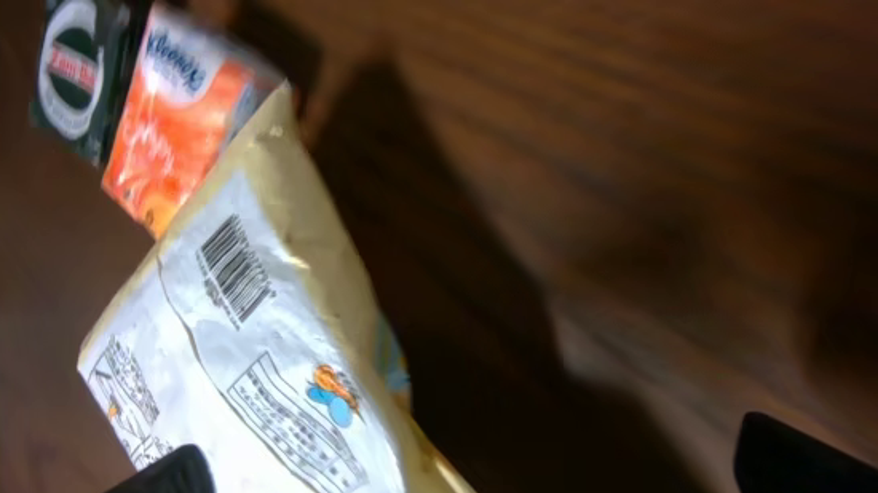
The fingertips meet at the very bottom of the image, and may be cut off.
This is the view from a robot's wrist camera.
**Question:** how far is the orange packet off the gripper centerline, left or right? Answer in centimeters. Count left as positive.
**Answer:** +8.1

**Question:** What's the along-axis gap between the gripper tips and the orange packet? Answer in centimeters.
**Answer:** 10.2

